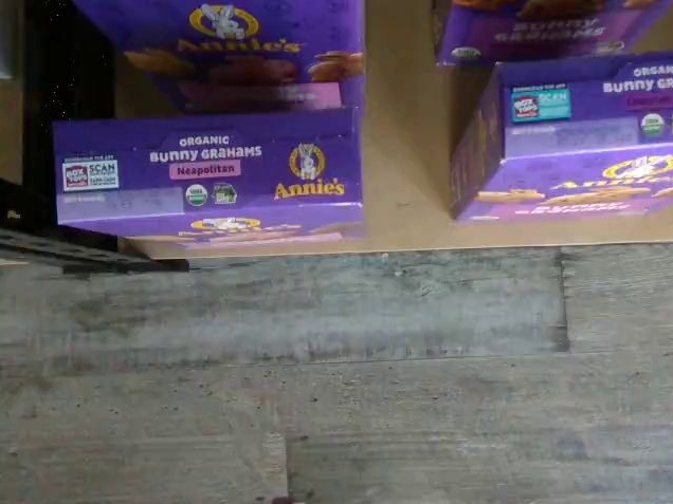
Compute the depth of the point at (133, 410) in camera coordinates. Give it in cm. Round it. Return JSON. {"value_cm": 55}
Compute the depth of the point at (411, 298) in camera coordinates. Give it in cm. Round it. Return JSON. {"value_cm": 54}
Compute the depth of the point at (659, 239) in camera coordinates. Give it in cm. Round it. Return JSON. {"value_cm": 47}
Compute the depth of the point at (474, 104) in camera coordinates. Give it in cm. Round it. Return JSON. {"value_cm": 48}
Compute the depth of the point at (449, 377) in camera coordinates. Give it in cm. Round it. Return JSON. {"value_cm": 53}
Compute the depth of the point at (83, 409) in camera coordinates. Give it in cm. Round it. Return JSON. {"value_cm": 55}
